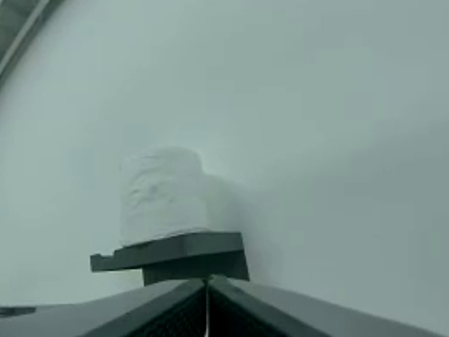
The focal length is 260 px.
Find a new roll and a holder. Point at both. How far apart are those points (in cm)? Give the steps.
New roll: pixel (165, 198), depth ≈ 26.1 cm
Holder: pixel (172, 257), depth ≈ 22.6 cm
Offset across the image ≈ 4.9 cm
Depth offset = 26.1 - 22.6 = 3.5 cm
Straight-line distance = √(offset across the image² + depth offset²) = √(4.9² + 3.5²) = 6.0 cm
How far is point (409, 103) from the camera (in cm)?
23.0
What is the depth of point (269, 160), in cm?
30.6
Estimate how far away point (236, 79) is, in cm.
37.4
